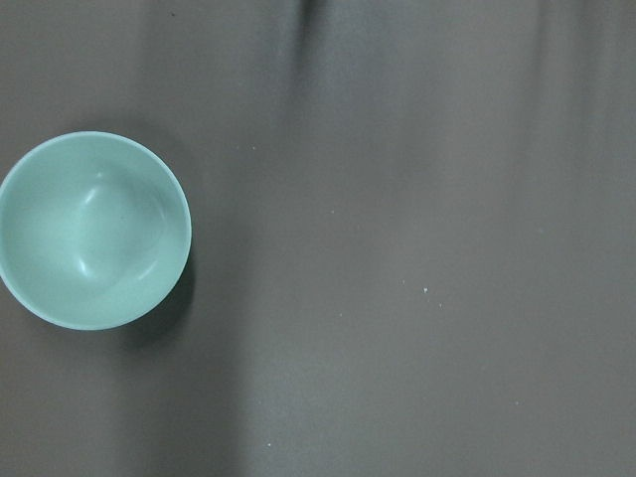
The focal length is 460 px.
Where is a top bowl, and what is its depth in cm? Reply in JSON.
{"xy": [95, 231], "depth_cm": 36.3}
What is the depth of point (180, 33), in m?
0.38
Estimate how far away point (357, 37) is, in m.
0.39
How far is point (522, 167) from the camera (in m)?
0.39
